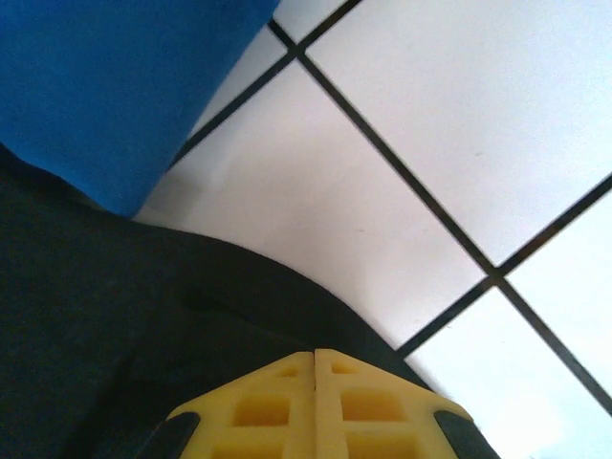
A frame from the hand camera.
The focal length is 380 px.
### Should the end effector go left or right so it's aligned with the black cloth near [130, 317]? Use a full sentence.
The lateral correction needed for the black cloth is to the left.

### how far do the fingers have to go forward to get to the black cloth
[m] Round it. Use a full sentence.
Along the tool axis, the black cloth sits beyond the tool tip by 0.03m.

